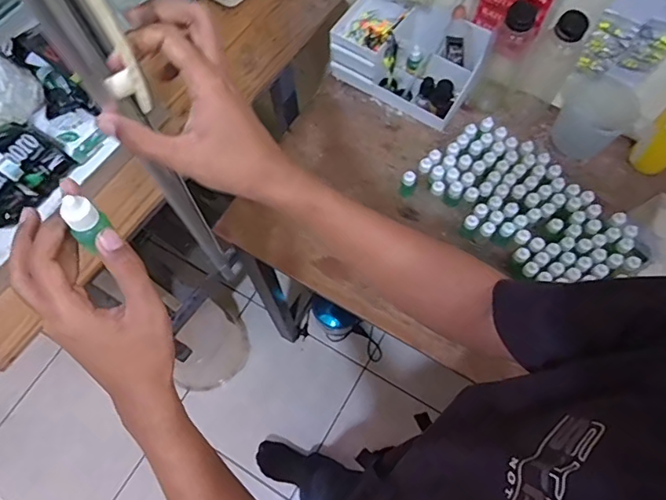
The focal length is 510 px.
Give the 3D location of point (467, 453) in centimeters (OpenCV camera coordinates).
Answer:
(9.9, 14.9, 37.2)

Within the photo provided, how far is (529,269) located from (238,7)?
62.4cm

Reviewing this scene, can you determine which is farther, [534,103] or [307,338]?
[307,338]

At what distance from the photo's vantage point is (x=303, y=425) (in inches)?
54.96

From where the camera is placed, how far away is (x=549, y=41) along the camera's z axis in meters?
0.75

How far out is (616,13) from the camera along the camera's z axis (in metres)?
0.67

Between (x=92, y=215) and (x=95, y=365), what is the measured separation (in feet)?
0.32

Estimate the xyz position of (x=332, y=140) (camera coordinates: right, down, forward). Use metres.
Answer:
(-0.001, -0.180, 0.834)

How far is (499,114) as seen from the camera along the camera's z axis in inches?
33.62

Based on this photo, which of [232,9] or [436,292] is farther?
[232,9]

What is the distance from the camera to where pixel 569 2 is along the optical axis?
0.69 m

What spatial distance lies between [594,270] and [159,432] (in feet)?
2.02

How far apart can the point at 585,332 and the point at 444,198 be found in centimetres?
45.8

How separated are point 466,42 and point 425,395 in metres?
0.92

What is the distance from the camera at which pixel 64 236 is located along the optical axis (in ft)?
1.07

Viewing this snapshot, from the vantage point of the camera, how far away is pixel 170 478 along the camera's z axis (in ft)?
1.16

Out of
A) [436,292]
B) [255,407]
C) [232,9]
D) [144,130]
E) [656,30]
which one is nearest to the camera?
[144,130]

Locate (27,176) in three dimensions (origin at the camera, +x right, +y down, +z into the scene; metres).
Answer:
(-0.395, -0.095, 0.655)

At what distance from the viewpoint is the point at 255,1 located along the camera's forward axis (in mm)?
851

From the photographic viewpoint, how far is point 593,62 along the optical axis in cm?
74.5

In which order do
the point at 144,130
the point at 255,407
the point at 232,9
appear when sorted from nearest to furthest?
the point at 144,130, the point at 232,9, the point at 255,407

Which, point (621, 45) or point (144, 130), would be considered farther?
point (621, 45)

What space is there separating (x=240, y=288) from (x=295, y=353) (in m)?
0.25
